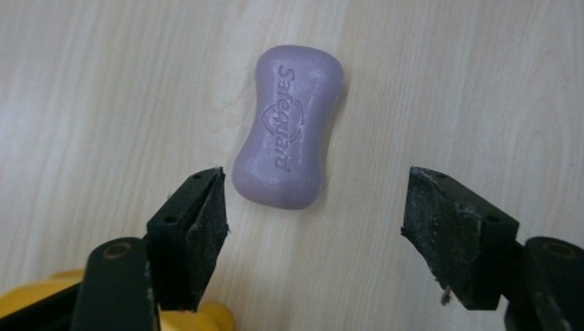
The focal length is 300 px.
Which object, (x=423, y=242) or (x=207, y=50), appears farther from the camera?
(x=207, y=50)

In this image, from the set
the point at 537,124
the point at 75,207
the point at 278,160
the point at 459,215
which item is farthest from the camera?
the point at 75,207

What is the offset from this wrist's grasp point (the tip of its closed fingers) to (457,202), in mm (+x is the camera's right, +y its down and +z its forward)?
(32, 2, -39)

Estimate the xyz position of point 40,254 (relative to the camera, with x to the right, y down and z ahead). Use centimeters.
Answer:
(-16.8, 5.9, 19.7)

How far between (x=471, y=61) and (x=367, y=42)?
0.213 feet

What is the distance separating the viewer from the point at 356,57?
0.189 m

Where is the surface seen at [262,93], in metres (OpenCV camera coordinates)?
(-0.016, -0.040, 0.163)

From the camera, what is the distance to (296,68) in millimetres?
158

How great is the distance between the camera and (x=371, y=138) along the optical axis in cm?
18.4

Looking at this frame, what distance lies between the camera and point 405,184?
18.0 cm

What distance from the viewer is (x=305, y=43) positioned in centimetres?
19.3

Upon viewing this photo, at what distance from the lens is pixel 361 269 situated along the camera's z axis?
17.9 centimetres

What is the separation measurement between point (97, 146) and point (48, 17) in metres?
0.102

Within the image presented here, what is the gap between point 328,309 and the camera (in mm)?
179

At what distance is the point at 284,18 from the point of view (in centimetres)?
19.6

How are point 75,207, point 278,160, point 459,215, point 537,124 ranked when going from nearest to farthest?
point 459,215 < point 278,160 < point 537,124 < point 75,207

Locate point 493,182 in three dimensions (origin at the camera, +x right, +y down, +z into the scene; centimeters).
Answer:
(12.0, 1.0, 17.6)

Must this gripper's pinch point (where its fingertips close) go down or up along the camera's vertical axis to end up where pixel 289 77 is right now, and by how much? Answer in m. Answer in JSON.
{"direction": "up", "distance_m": 0.054}

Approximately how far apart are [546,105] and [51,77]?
322 mm

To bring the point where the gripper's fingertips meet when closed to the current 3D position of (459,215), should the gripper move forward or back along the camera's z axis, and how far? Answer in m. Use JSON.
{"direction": "back", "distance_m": 0.041}

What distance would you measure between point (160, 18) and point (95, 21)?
4.8 centimetres

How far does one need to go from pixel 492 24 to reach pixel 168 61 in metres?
0.209

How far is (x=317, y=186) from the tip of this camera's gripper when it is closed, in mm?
48

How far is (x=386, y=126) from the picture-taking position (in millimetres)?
184

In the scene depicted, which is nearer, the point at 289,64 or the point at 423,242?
the point at 423,242

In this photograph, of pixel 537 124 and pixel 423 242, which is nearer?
pixel 423 242

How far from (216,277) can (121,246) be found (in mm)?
129
